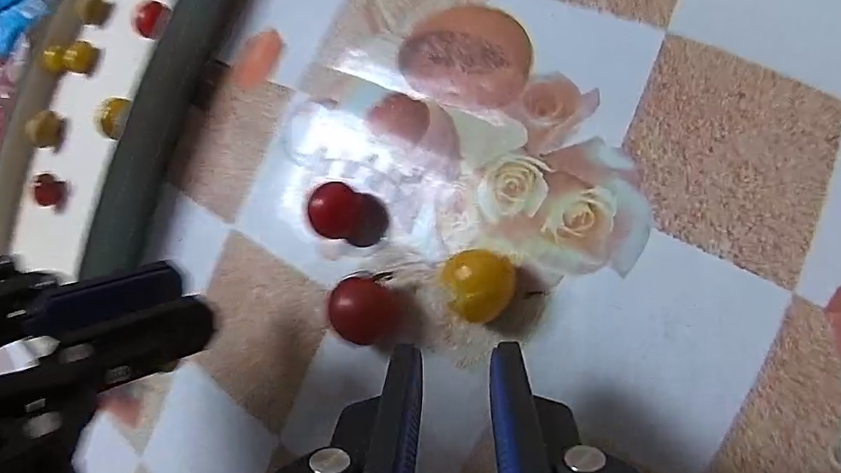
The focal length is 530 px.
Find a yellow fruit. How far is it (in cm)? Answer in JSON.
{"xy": [481, 279], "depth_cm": 14.7}
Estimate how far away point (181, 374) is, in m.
0.21
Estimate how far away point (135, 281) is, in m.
0.15
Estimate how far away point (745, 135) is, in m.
0.14
